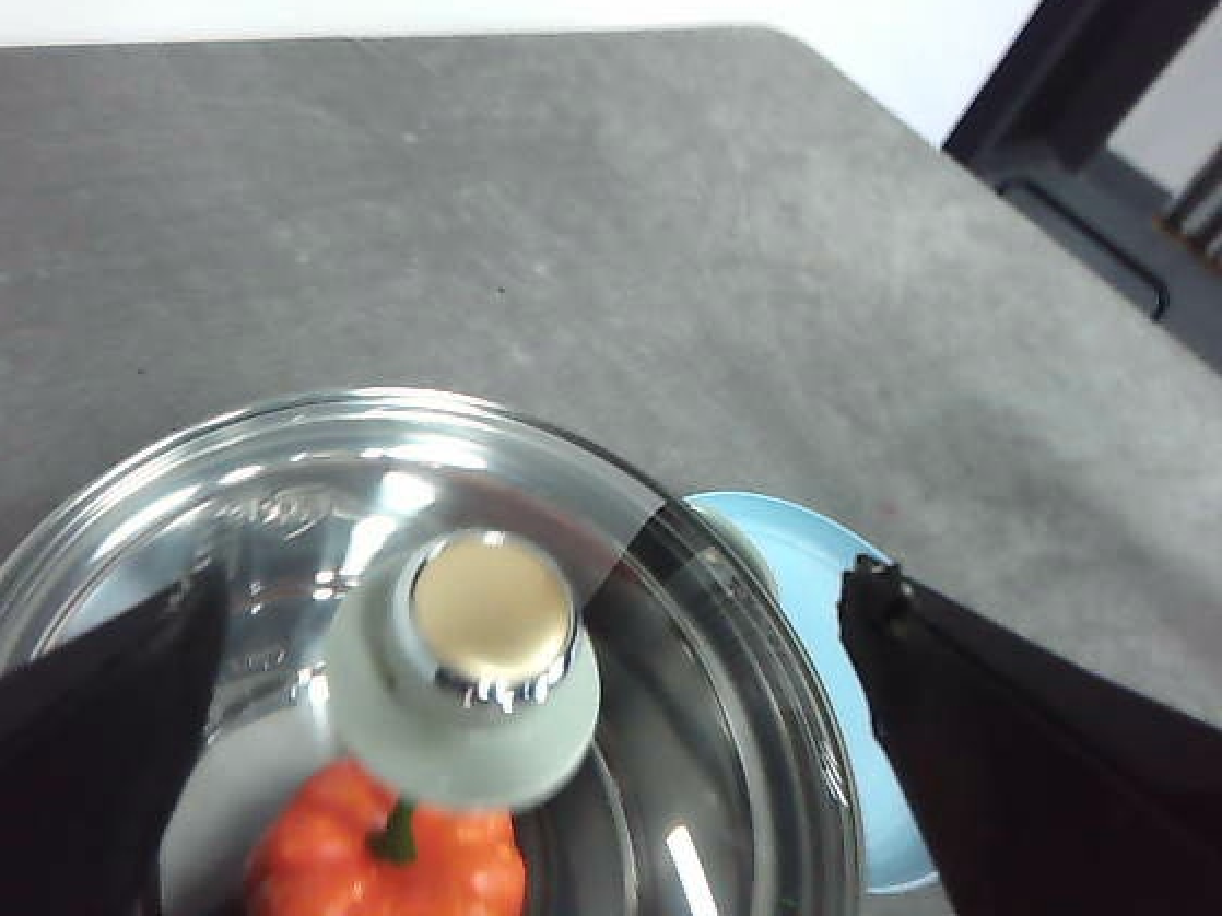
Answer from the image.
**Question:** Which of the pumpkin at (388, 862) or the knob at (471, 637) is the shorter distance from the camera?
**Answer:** knob

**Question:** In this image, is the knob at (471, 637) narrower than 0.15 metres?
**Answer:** yes

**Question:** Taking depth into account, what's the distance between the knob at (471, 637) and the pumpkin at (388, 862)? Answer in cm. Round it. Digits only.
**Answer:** 10

